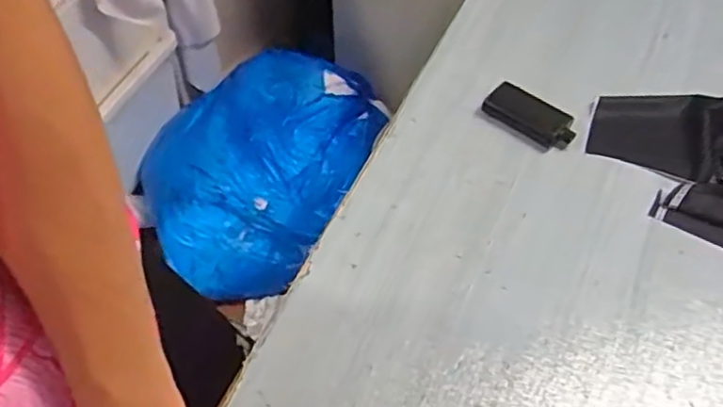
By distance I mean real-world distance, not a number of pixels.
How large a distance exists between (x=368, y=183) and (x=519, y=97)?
20.2 cm

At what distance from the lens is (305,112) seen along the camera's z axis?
1.304 m

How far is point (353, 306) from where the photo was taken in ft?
1.876

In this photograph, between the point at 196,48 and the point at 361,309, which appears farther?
the point at 196,48

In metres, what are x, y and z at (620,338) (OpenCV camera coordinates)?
(0.217, 0.113, 0.557)

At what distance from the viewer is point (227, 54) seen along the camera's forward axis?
5.783 ft

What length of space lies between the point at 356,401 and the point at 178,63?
1.238 metres

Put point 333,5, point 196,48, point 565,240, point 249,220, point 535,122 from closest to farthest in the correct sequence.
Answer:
1. point 565,240
2. point 535,122
3. point 249,220
4. point 196,48
5. point 333,5

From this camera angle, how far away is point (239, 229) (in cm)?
131.1

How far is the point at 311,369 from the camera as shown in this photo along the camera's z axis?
53.6 cm

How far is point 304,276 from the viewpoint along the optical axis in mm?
588

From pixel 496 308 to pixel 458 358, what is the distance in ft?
0.201

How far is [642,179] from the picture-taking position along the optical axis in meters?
0.668

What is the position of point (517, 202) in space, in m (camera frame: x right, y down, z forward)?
(0.152, -0.001, 0.652)

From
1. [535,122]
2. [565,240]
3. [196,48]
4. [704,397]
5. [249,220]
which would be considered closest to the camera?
[704,397]

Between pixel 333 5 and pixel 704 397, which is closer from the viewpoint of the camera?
pixel 704 397

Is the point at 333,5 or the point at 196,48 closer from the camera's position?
the point at 196,48

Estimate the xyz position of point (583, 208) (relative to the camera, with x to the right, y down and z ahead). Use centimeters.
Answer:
(21.4, 0.5, 64.3)

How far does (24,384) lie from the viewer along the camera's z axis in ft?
1.089

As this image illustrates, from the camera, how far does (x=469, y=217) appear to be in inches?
25.21

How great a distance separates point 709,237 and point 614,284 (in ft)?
0.395

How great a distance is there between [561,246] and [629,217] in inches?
3.08
